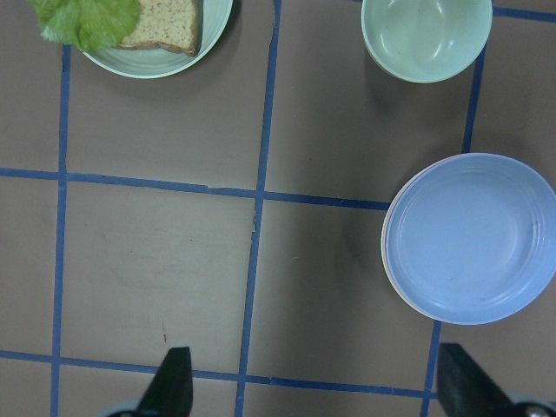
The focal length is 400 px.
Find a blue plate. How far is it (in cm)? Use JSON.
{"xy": [470, 228], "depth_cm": 49.5}
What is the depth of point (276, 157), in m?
0.49
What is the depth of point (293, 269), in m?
0.51
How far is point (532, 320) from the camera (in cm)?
51.5
